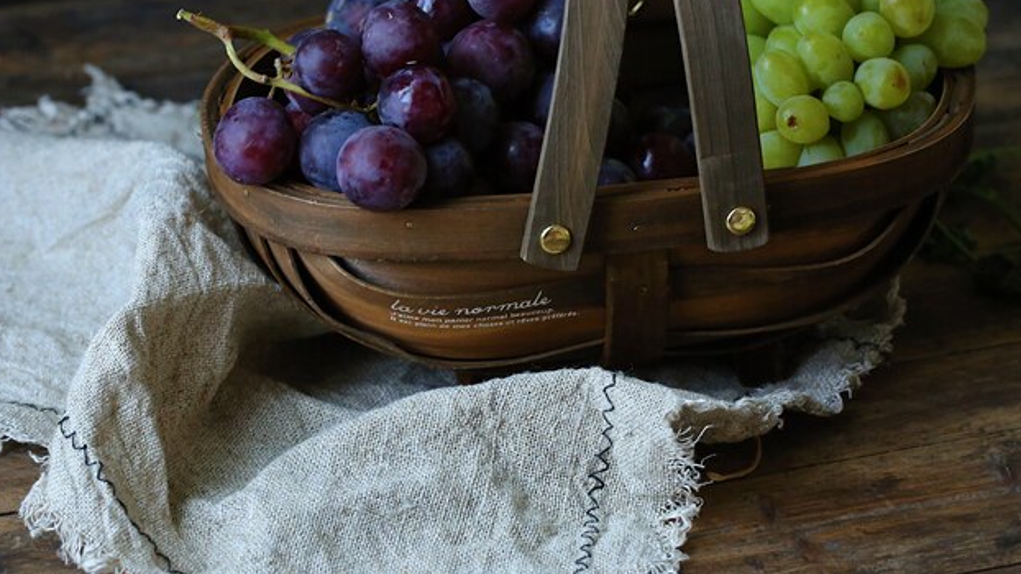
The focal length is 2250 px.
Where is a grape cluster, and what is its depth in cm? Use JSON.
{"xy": [440, 86], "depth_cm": 74.2}
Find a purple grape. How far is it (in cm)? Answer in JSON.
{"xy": [381, 168], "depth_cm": 72.8}
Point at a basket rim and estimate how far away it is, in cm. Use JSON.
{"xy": [613, 207], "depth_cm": 74.3}
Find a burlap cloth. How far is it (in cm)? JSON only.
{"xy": [270, 415], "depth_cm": 81.5}
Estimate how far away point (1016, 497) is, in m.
0.755
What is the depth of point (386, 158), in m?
0.728
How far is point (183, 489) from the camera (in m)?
0.775
